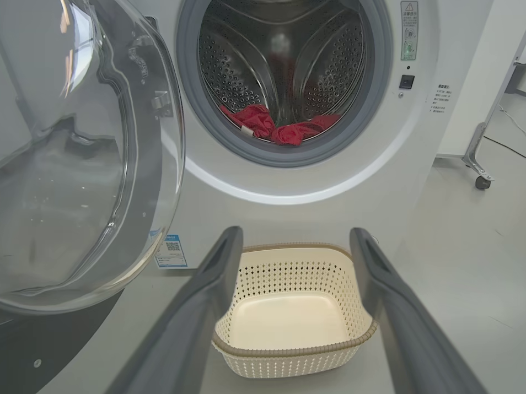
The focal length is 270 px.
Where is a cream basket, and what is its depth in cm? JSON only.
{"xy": [294, 327], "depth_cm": 56.2}
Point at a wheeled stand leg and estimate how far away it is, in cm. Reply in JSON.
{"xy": [483, 181], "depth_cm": 110.6}
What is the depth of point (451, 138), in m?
1.144
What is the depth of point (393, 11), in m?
0.372
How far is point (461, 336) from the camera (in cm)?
57.8
